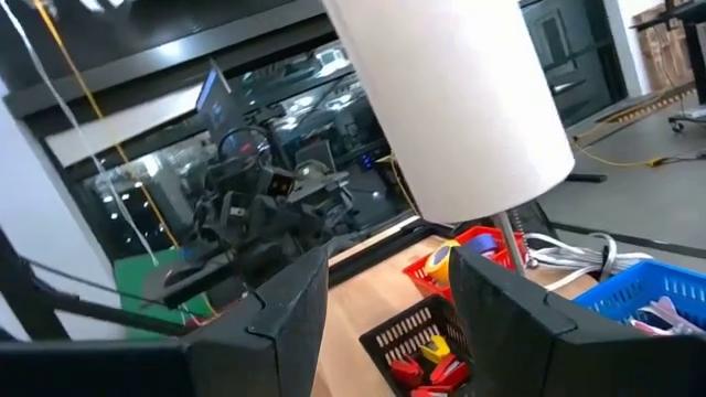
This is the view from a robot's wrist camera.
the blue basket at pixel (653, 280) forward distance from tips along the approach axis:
7.4 in
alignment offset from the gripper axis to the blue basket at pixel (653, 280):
Right: 10.4 in; down: 5.2 in
